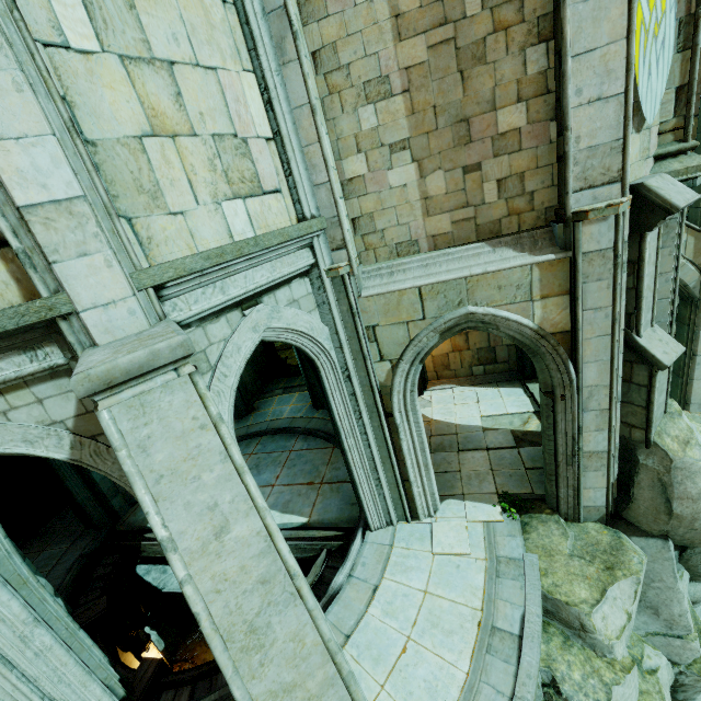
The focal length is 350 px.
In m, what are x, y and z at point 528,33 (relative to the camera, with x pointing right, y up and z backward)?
(2.49, 4.44, -4.91)

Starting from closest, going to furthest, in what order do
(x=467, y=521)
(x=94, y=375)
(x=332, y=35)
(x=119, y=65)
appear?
1. (x=94, y=375)
2. (x=119, y=65)
3. (x=332, y=35)
4. (x=467, y=521)

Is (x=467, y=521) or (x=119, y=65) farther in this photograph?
(x=467, y=521)

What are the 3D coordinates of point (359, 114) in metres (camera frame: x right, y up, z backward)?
(0.15, 3.83, -5.69)

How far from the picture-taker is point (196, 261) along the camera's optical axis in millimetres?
4102

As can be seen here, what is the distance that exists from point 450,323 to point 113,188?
5.16 meters

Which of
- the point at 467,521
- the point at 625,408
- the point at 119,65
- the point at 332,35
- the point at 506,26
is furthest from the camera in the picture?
the point at 467,521

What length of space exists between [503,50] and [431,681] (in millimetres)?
9716

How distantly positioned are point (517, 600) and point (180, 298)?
759 centimetres

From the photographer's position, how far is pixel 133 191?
12.6 feet

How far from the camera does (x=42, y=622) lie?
5.18m

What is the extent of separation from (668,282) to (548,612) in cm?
648

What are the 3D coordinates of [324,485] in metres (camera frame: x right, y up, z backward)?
(-0.76, -4.01, -10.40)

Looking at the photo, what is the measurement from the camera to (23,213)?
2.96 metres

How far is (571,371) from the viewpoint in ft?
20.2

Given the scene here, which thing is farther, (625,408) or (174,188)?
(625,408)

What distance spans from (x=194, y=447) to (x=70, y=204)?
7.94ft

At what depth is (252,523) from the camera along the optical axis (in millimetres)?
2982

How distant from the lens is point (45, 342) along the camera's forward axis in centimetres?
355

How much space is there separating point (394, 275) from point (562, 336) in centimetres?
309

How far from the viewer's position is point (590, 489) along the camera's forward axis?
7.11m

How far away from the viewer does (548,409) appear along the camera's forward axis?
22.6 ft

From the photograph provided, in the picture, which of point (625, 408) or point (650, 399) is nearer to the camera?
point (650, 399)
